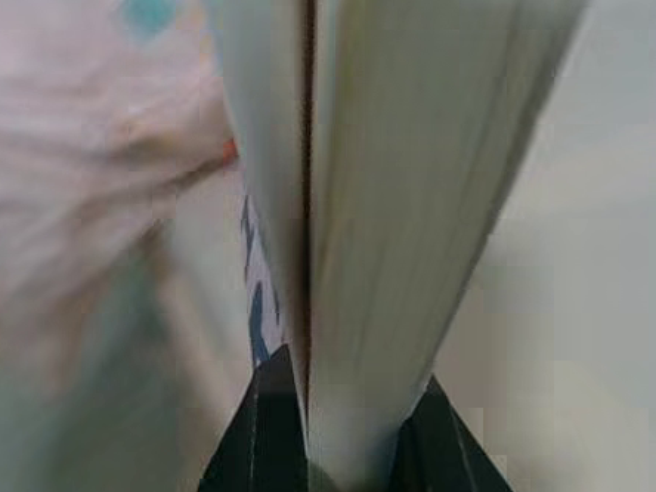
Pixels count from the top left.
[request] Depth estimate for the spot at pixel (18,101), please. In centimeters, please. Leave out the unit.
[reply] 27.1
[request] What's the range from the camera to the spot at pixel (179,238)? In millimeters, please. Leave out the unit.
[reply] 360
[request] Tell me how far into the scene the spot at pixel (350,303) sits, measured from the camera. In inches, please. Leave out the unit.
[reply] 2.4
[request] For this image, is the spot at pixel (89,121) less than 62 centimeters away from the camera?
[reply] Yes
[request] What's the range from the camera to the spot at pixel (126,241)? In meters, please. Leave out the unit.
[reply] 0.328
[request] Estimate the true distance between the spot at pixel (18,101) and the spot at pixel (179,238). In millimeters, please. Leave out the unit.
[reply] 122
